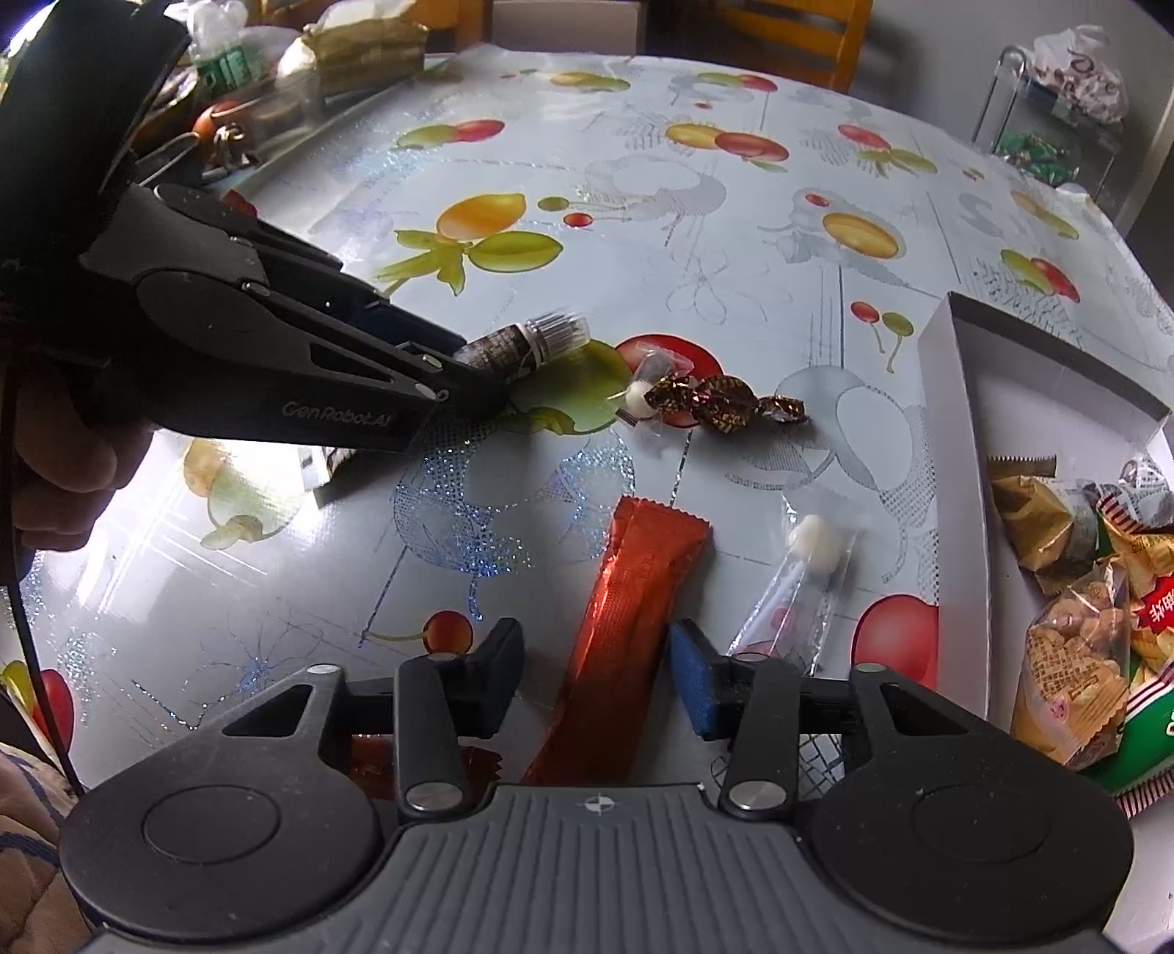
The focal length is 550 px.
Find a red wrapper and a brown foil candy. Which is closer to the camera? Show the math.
Red wrapper: at (654, 541), depth ≈ 18.2 cm
Brown foil candy: at (723, 402), depth ≈ 20.6 cm
Comparison: 18.2 < 20.6
Closer: red wrapper
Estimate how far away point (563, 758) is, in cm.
13.4
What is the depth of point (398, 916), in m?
0.035
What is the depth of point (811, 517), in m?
0.187
